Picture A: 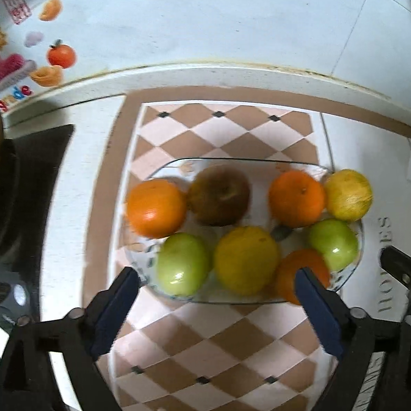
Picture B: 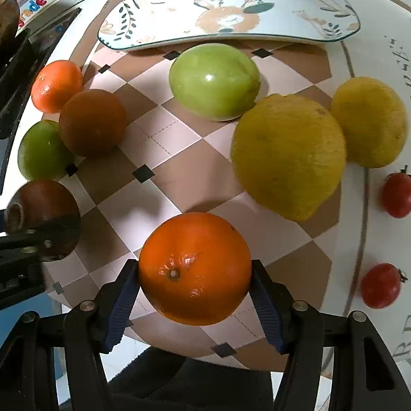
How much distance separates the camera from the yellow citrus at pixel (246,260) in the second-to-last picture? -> 17.3cm
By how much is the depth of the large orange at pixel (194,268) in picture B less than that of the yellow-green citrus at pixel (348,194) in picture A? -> 9.3cm
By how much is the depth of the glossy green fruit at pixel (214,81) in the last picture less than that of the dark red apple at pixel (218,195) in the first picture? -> 8.7cm
